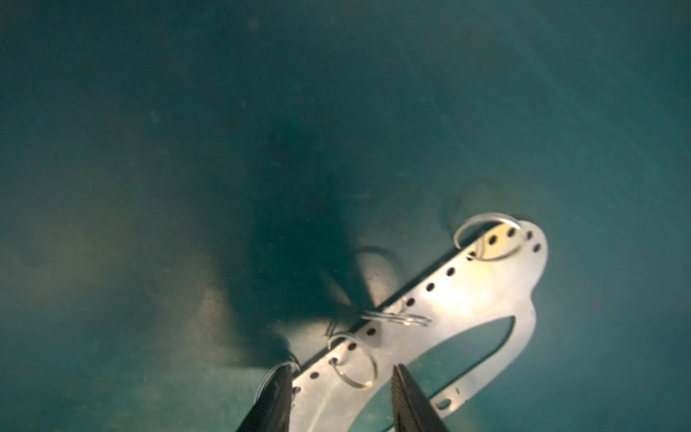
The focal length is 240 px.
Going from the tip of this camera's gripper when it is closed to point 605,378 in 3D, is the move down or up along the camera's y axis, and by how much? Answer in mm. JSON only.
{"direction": "down", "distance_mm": 32}

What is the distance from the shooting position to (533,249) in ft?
0.347

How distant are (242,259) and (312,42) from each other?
0.064m

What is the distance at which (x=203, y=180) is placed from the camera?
7.2 cm

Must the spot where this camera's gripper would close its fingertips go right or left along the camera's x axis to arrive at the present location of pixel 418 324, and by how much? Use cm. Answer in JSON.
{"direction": "right", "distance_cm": 3.5}

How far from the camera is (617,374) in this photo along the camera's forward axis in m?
0.156

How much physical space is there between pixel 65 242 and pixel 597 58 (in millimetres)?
178

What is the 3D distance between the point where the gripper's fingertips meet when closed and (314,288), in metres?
0.035

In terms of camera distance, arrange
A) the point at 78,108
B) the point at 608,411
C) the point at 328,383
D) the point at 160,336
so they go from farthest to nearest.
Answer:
the point at 608,411 > the point at 328,383 > the point at 160,336 > the point at 78,108

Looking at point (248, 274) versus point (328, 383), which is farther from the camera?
point (328, 383)

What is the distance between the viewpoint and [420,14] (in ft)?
0.225

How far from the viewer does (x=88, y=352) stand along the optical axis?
0.082 m

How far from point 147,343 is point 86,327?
18mm

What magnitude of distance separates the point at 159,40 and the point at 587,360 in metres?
0.238

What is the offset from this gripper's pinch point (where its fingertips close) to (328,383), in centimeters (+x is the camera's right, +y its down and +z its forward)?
(-0.4, 0.9, 1.4)

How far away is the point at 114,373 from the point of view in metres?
0.087

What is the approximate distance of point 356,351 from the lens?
10.5cm

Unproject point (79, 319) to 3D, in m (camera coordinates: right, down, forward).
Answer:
(-0.085, 0.024, 0.078)

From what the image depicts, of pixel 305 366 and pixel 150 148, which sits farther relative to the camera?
pixel 305 366

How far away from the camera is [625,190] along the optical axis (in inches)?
4.13

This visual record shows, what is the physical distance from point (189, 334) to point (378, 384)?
0.084 metres

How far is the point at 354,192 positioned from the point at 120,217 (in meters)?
0.071

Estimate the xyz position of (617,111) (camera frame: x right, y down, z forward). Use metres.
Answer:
(0.104, -0.046, 0.091)

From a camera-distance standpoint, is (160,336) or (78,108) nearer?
(78,108)

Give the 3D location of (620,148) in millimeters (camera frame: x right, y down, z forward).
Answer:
(113, -35, 97)

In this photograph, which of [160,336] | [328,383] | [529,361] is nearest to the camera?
[160,336]

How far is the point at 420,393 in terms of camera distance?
0.077m
